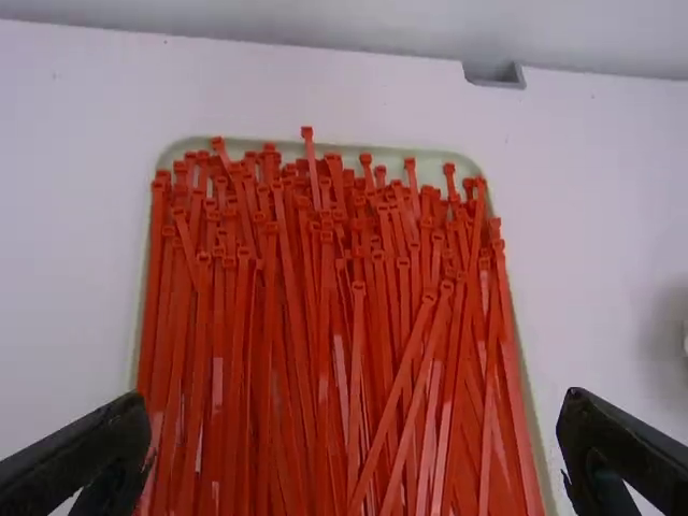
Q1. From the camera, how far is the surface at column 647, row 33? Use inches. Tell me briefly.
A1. The surface at column 647, row 33 has a depth from the camera of 17.3 inches.

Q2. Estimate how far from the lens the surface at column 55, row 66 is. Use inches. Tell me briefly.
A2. The surface at column 55, row 66 is at a depth of 13.0 inches.

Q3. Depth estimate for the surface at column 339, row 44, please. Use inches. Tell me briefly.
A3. The surface at column 339, row 44 has a depth from the camera of 16.3 inches.

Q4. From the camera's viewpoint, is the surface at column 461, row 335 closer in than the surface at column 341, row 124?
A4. yes

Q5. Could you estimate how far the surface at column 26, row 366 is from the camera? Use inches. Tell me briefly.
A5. In camera coordinates, the surface at column 26, row 366 has a depth of 9.8 inches.

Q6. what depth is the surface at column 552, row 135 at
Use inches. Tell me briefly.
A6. The estimated depth of the surface at column 552, row 135 from the camera is 16.0 inches.

